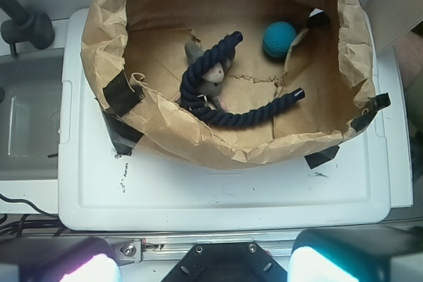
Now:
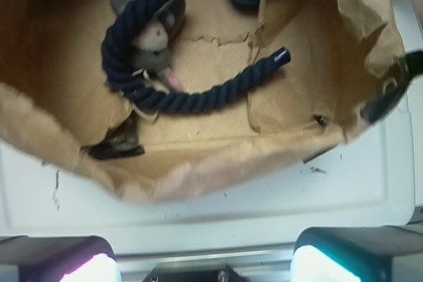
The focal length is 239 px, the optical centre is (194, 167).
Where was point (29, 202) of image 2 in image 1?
[101, 185]
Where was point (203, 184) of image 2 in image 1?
[270, 155]
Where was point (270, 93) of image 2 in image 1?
[288, 118]
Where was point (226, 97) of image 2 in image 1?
[259, 118]
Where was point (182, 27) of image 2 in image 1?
[229, 68]
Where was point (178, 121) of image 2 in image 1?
[223, 133]
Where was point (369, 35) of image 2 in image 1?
[356, 85]
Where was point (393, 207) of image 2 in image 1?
[374, 204]
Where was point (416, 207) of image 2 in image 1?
[391, 205]
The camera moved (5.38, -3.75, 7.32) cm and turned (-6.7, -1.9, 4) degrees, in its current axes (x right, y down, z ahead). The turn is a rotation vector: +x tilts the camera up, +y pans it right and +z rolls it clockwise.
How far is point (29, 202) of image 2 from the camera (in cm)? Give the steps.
In image 1: (101, 185)
Lens distortion: too large to triangulate
Estimated depth ≈ 21.9 cm
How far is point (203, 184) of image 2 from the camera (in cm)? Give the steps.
In image 1: (270, 155)
Lens distortion: small
Without the rotation = (270, 155) rotated by (6.7, 1.9, -4) degrees = (278, 121)
Shift in x = 278 - 203 = 75 px
Pixels from centre = 278 - 194 = 84 px
Depth = (focal length × move right - pixels from centre × move ahead) / shift = (239 × 5.38 - 84 × 7.32) / 75 = (1285.82 - 614.88) / 75 = 670.94 / 75 = 8.9 cm
